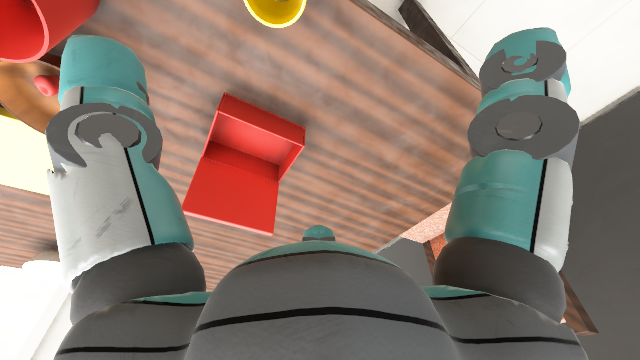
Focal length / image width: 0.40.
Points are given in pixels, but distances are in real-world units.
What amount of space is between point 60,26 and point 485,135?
1.152ft

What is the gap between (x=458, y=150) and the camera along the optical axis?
18.55 inches

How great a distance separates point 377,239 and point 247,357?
2.354 feet

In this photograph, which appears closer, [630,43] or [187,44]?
[187,44]

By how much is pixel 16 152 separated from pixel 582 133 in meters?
1.979

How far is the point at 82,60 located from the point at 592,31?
5.085ft

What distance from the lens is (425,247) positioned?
1285 mm

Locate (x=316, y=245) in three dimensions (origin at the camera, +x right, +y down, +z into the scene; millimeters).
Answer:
(0, 9, 38)

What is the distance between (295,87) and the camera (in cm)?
37.6

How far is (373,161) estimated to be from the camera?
489 millimetres

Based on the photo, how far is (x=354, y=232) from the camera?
68.3cm

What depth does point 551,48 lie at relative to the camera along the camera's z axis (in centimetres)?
7.7

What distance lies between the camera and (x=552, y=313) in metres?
0.049

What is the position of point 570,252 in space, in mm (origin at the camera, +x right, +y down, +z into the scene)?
(1119, 324, 1199)

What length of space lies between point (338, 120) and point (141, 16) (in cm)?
27.5

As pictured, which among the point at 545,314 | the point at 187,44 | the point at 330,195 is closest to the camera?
the point at 545,314

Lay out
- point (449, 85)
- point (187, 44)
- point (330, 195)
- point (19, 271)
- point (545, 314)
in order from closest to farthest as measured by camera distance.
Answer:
point (545, 314) → point (187, 44) → point (449, 85) → point (330, 195) → point (19, 271)

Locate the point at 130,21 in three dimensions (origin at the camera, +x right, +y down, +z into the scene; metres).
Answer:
(-0.219, -0.183, 0.310)

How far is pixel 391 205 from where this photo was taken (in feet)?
1.953

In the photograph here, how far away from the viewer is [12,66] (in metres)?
0.319

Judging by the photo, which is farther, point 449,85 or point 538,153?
point 449,85

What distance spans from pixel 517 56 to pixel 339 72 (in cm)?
30.1

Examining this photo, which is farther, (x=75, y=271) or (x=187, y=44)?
(x=187, y=44)
